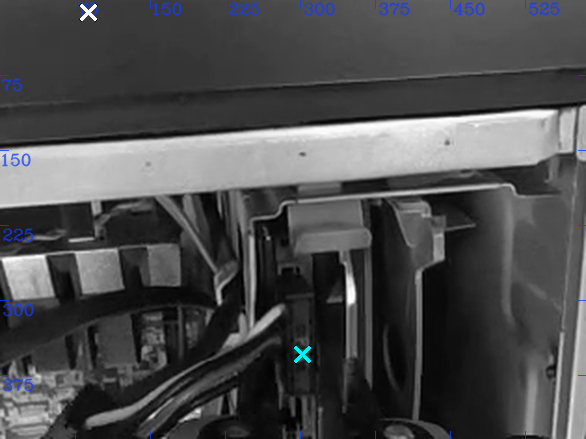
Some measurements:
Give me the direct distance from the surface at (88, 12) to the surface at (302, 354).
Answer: 9.1cm
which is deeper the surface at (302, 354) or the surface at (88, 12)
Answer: the surface at (302, 354)
